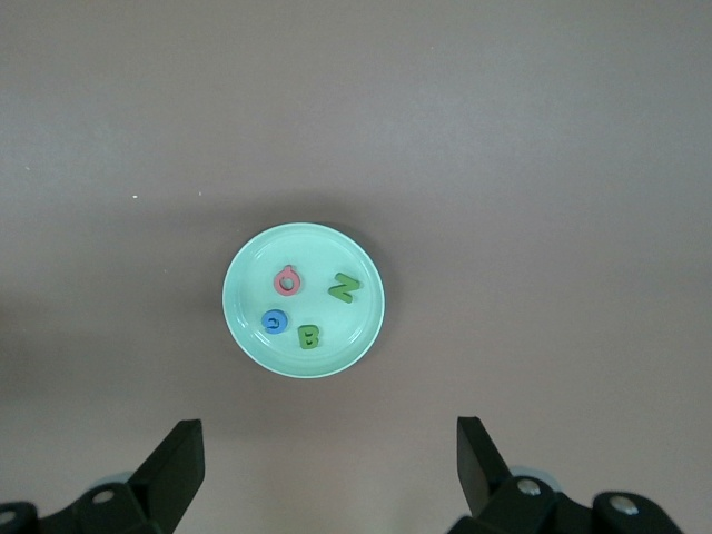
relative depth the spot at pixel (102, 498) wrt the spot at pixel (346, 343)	-45 cm
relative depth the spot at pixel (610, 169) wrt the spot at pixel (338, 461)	-10 cm
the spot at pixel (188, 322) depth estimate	56 cm
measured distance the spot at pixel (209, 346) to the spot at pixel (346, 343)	18 cm
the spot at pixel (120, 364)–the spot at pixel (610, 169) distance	67 cm
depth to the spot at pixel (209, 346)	57 cm
